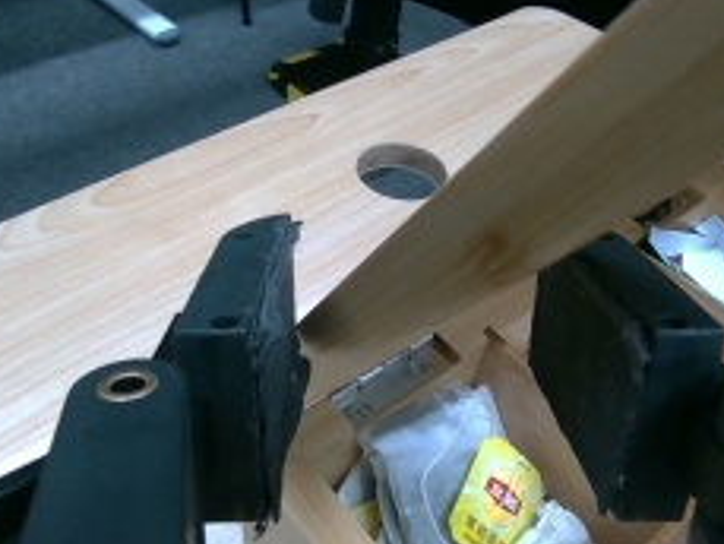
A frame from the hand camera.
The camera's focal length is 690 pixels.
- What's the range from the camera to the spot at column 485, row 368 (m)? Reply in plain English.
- About 0.202 m.
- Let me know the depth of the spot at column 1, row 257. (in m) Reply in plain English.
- Estimated at 0.302 m.
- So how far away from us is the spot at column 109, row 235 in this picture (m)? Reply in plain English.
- Close to 0.318 m.
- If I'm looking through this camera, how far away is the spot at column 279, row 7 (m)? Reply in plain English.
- Looks like 1.895 m.
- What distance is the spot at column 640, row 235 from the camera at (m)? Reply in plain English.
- 0.243 m from the camera.
